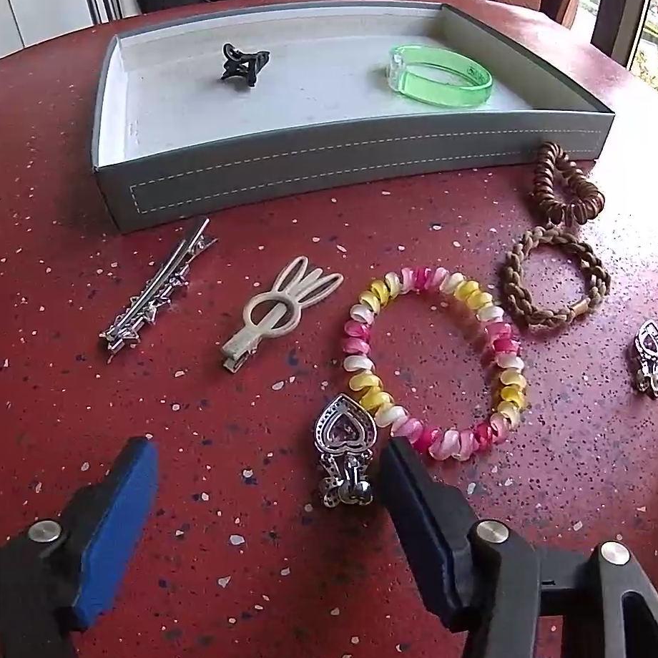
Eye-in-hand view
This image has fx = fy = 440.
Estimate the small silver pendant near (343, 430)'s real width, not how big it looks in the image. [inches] 0.6 in
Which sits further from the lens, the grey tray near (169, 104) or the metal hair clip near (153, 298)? the grey tray
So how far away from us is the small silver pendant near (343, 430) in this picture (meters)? 0.126 m
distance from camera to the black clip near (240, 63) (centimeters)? 24.4 cm
